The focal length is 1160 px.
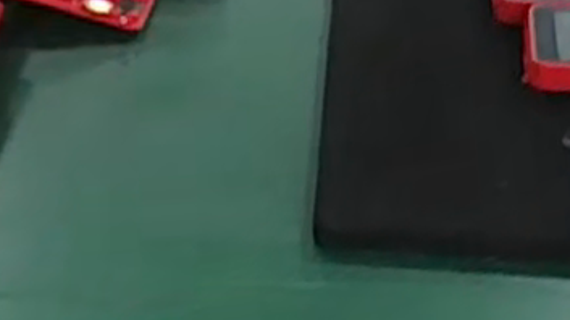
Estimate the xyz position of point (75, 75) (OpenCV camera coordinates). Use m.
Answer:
(-0.105, -0.042, 0.588)

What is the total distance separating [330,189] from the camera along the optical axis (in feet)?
1.678

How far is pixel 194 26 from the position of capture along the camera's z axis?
636 mm

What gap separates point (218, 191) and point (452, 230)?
0.105 metres

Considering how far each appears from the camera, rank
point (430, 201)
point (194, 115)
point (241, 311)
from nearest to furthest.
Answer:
1. point (241, 311)
2. point (430, 201)
3. point (194, 115)

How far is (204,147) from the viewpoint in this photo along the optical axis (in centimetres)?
54.0

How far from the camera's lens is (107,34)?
0.623 meters

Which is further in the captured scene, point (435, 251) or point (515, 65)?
point (515, 65)

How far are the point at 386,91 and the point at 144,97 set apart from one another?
11.9cm

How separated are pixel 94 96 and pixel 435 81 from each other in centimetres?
16.8

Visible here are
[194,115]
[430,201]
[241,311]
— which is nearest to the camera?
[241,311]

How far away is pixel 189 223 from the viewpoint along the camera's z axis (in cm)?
49.8

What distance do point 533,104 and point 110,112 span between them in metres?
0.204

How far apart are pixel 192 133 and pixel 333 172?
7.3 cm

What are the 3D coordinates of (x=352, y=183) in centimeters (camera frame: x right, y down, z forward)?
(3.0, 1.0, 51.3)

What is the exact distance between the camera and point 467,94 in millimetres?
566

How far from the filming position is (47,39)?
1.992 feet

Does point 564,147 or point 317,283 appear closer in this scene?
point 317,283

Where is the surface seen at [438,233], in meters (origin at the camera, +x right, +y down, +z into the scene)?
(0.065, 0.031, 0.489)

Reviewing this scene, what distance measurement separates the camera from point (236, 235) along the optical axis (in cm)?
49.2

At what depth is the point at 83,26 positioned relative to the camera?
62.2cm

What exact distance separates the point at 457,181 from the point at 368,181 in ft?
0.129
